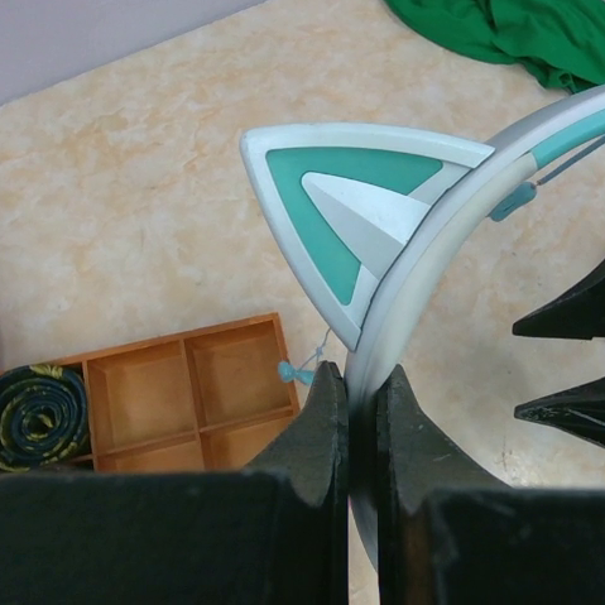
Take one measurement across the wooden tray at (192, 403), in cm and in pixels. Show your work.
True size ≈ 17.5 cm
Edges: (90, 426), (289, 382)
Size in pixels = √((289 − 90)² + (426 − 382)²) = 204 px
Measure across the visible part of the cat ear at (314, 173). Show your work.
True size ≈ 3.9 cm
Edges: (252, 130), (408, 240)
Size in pixels = √((408 − 252)² + (240 − 130)²) = 191 px
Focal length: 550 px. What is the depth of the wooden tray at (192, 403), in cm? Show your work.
Distance = focal length × true size / size in pixels = 550 × 17.5 / 204 = 47.2 cm
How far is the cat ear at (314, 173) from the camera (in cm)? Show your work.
Distance = focal length × true size / size in pixels = 550 × 3.9 / 191 = 11.2 cm
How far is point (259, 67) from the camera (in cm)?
65.0
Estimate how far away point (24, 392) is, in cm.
46.2
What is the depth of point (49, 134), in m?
0.597
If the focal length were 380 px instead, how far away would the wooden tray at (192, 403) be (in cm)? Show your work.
Distance = focal length × true size / size in pixels = 380 × 17.5 / 204 = 32.6 cm
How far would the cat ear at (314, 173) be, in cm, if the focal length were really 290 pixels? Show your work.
Distance = focal length × true size / size in pixels = 290 × 3.9 / 191 = 5.9 cm
